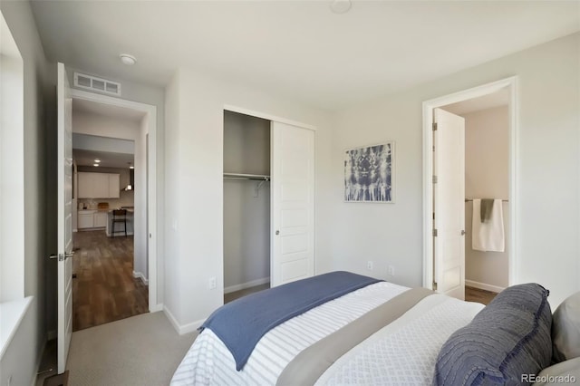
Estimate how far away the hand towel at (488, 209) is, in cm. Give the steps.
Opposite edges: (486, 198), (485, 222)
Physical size ≈ 32.9 cm
Size in the image = √((486 − 485)² + (222 − 198)²) = 24 px
Focal length ≈ 270 px
Distance = focal length × physical size / size in the image = 270 × 32.9 / 24 = 370.1 cm
